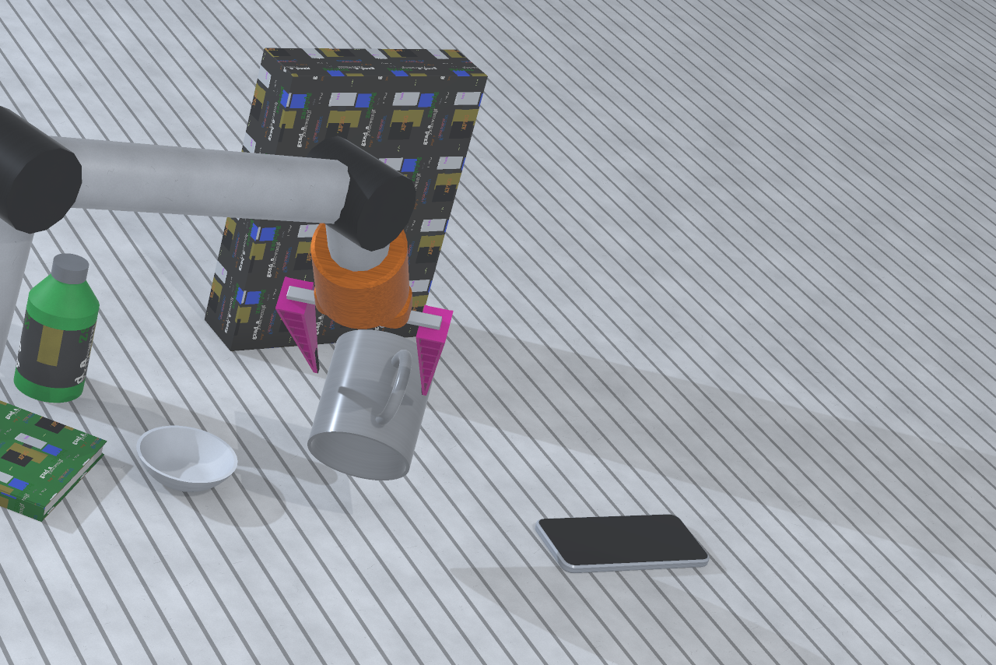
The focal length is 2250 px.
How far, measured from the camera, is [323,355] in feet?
6.965

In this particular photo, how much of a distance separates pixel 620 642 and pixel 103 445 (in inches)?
17.99

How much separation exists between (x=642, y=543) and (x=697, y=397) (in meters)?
0.311

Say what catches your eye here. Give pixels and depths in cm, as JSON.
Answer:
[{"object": "bottle", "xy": [57, 333], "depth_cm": 190.0}, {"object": "mug", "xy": [369, 406], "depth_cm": 179.3}]

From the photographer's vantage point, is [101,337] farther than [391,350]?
Yes

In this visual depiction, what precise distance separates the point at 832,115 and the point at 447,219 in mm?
1050

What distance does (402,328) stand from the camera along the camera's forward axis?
7.169ft

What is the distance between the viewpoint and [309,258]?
2.076m

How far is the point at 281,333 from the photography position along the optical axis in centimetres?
210.6

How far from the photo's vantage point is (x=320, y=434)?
179.9 cm

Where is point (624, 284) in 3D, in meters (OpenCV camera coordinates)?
(0.136, -0.051, 2.422)

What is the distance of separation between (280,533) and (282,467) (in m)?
0.101

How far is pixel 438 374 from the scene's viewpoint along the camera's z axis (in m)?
2.148

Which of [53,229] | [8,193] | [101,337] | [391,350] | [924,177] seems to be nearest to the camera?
[8,193]

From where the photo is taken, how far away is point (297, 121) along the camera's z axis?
1.985 meters

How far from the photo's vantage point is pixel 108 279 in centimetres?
214.6

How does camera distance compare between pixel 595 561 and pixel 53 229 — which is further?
pixel 53 229

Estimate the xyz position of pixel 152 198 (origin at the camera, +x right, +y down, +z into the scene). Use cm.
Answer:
(-21.8, -8.4, 142.2)
